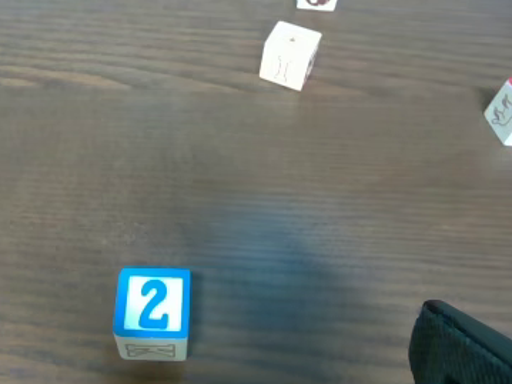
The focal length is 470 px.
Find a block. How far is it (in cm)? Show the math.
Location: (153, 287)
Opposite edges: (150, 360), (152, 267)
Size in pixels = √((152 - 150)² + (360 - 267)²) = 93 px
True size ≈ 3.9 cm
Distance from the camera = focal length · true size / size in pixels = 470 · 3.9 / 93 = 19.7 cm
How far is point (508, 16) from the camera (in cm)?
37.8
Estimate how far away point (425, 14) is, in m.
0.376
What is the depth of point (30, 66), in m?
0.321
